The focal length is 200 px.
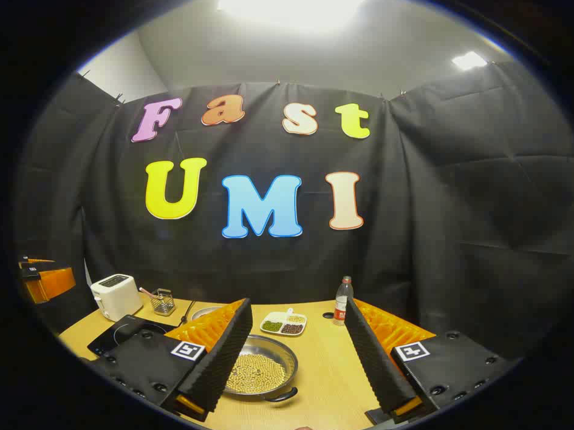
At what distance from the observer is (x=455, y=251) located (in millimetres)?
550

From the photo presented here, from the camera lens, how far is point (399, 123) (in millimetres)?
853

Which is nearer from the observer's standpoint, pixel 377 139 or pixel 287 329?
pixel 287 329

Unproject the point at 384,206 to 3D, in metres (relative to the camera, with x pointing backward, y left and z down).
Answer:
(-0.876, -0.478, -0.051)

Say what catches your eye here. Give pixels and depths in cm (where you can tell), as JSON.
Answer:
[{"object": "pale wooden counter", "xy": [330, 373]}, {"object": "plastic bottle", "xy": [341, 301], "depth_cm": 60.3}, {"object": "dark loop handle", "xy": [281, 397]}, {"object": "pot", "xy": [260, 367]}, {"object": "induction cooktop", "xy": [119, 334]}]

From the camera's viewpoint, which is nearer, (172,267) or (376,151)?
(172,267)

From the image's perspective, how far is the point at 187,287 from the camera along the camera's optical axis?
796 millimetres

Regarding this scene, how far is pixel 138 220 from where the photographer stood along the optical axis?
777 mm

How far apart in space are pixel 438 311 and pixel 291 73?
5.440ft

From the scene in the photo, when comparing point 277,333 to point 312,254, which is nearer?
point 277,333

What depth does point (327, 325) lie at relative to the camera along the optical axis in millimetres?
602

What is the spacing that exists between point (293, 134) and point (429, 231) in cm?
82.1

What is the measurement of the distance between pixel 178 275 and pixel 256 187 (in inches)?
23.85

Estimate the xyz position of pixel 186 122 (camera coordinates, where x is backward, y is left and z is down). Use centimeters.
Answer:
(-83.4, 54.8, -55.9)

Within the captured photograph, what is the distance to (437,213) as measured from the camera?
0.658 metres

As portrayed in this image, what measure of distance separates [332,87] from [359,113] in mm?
271

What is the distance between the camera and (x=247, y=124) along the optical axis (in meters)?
0.860

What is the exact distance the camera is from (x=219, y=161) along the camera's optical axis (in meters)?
0.840
